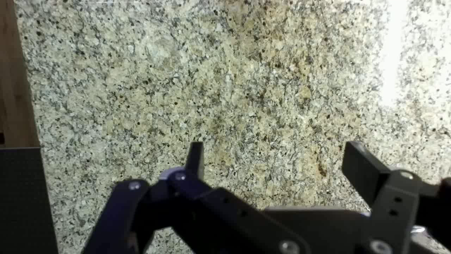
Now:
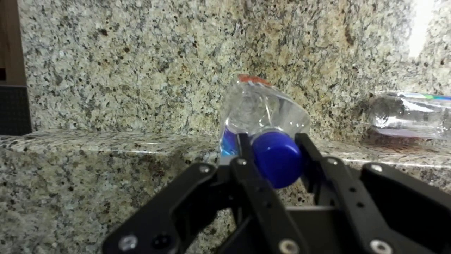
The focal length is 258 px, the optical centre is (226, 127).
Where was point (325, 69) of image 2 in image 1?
[304, 195]
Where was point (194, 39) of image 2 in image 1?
hidden
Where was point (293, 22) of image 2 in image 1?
[276, 163]
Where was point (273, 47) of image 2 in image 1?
[261, 183]
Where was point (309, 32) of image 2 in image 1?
[289, 170]
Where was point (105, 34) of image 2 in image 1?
hidden
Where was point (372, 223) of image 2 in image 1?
on the gripper
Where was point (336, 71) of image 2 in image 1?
[313, 196]
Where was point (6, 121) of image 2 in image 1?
[8, 183]
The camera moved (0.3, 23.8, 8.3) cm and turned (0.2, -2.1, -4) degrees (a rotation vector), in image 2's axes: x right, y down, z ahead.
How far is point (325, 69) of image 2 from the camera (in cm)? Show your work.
In image 1: (304, 195)
Lens distortion: small
With the camera's turn undone = (304, 195) rotated by (-0.2, 2.1, 4) degrees = (309, 202)
Parallax in y = 202 − 69 = 133 px
Pixels from centre = 202 − 127 = 75 px
Depth = (focal length × move down − pixels from centre × move ahead) ÷ parallax = (258 × 23.8 − 75 × 8.3) ÷ 133 = (6140.4 − 622.5) ÷ 133 = 5517.9 ÷ 133 = 41.5 cm
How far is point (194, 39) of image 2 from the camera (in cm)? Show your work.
In image 1: hidden, so can't triangulate
Depth by eye ≈ 40.1 cm
